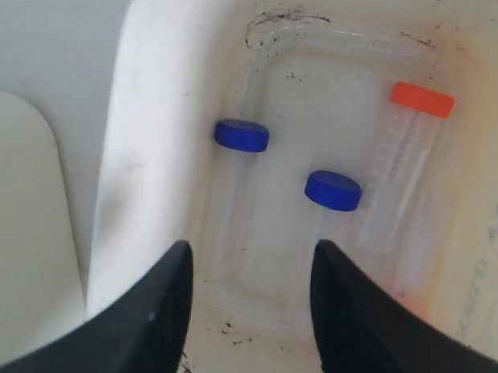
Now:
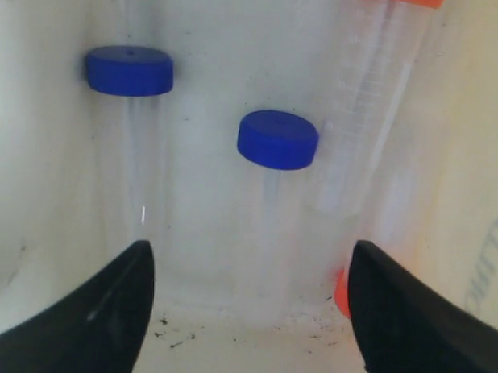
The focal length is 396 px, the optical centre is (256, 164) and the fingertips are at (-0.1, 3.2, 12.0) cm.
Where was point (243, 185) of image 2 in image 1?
[304, 221]
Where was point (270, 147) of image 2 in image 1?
[329, 192]
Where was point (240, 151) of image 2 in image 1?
[306, 194]
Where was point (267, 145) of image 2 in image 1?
[327, 190]
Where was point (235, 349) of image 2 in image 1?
[282, 356]
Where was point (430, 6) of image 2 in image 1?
[441, 116]
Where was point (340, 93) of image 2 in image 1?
[378, 164]
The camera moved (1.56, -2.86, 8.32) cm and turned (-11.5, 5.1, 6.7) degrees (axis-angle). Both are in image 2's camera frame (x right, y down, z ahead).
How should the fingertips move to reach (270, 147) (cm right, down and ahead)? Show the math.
Same point in image 1: (329, 192)
Lens distortion: small
Without the rotation = (329, 192) rotated by (11.5, -5.1, -6.7) degrees = (292, 106)
Shift in y = 106 - 147 = -41 px
Pixels from centre = 106 - 164 = -58 px
Depth = (focal length * move down - pixels from centre * move ahead) / shift = (396 * (-2.86) - (-58) * 8.32) / (-41) = (-1132.56 - (-482.56)) / (-41) = -650 / (-41) = 15.9 cm
Right of the camera = (x - centre x) * depth / focal length = (270 - 256) * 15.9 / 396 = 0.6 cm
Down from the camera = (y - centre y) * depth / focal length = (147 - 164) * 15.9 / 396 = -0.7 cm
From the fingertips = (right, down, depth) - fingertips = (0.6, -0.7, 15.9) - (-0.1, 3.2, 12.0) = (0.7, -3.9, 3.9) cm
Between the fingers? no
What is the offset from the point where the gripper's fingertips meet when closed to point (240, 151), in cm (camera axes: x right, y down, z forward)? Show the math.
Same point in image 1: (306, 194)
Lens distortion: small
Without the rotation = (306, 194) rotated by (11.5, -5.1, -6.7) degrees = (269, 110)
Shift in y = 110 - 151 = -41 px
Pixels from centre = 110 - 164 = -54 px
Depth = (focal length * move down - pixels from centre * move ahead) / shift = (396 * (-2.86) - (-54) * 8.32) / (-41) = (-1132.56 - (-449.28)) / (-41) = -683.28 / (-41) = 16.7 cm
Right of the camera = (x - centre x) * depth / focal length = (240 - 256) * 16.7 / 396 = -0.7 cm
Down from the camera = (y - centre y) * depth / focal length = (151 - 164) * 16.7 / 396 = -0.5 cm
From the fingertips = (right, down, depth) - fingertips = (-0.7, -0.5, 16.7) - (-0.1, 3.2, 12.0) = (-0.6, -3.7, 4.7) cm
Between the fingers? no
